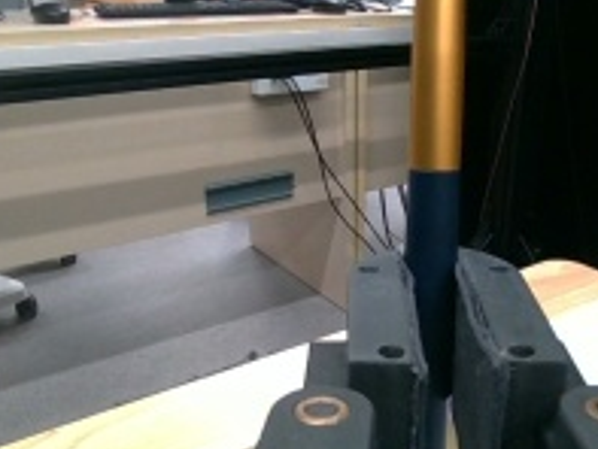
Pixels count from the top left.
Estimate the distance from the camera to the point at (104, 383).
Answer:
approx. 1.48 m
Can you see whether the point at (226, 50) or the point at (353, 125) is farther from the camera?
Answer:
the point at (353, 125)
Depth estimate for the point at (350, 216), please.
Answer:
approx. 1.63 m
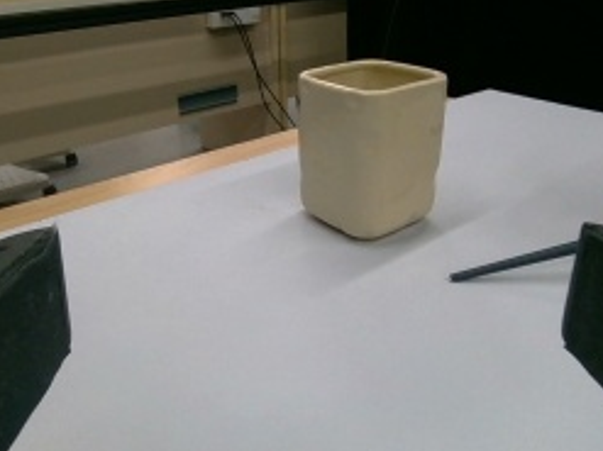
Estimate the distance from the camera to the point at (235, 330).
Answer:
approx. 0.29 m
Can you see whether the point at (533, 259) or the point at (91, 32) is farther from the camera?
Answer:
the point at (91, 32)
Depth estimate for the point at (404, 249), please.
Answer:
approx. 0.37 m
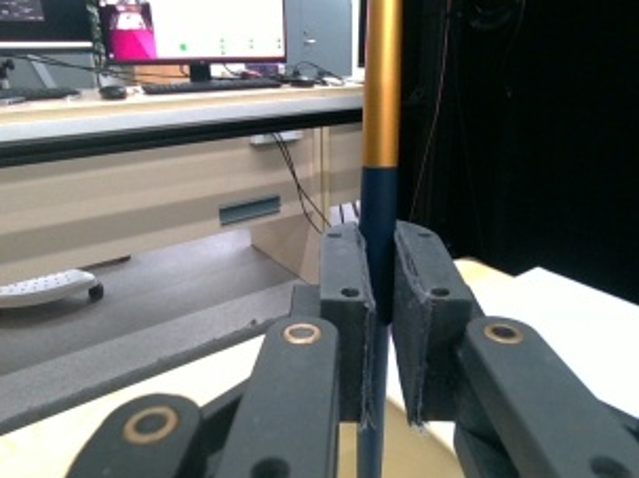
Estimate the distance from the camera to the point at (502, 83).
Answer:
approx. 1.29 m
Can you see whether the point at (610, 3) or the point at (79, 321) is farther from the camera?
Answer:
the point at (79, 321)
Depth estimate for the point at (87, 255), please.
Answer:
approx. 1.27 m
